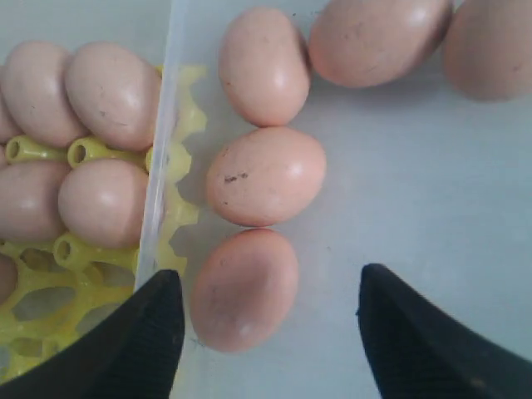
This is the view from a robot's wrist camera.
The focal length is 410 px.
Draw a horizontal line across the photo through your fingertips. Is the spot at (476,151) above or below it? above
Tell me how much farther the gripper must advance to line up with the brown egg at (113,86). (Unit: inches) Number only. 3.2
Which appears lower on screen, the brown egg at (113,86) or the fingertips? the fingertips
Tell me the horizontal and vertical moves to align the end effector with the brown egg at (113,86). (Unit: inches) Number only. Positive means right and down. [-2.6, -2.0]
